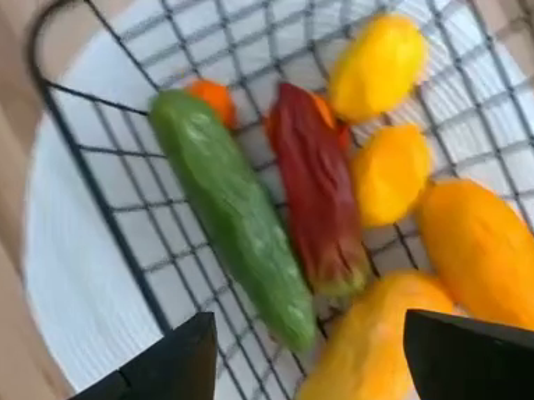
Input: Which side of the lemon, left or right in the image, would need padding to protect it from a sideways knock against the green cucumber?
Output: left
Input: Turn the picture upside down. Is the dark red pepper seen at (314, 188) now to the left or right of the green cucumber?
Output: left
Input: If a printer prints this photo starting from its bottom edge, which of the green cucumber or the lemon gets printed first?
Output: the green cucumber
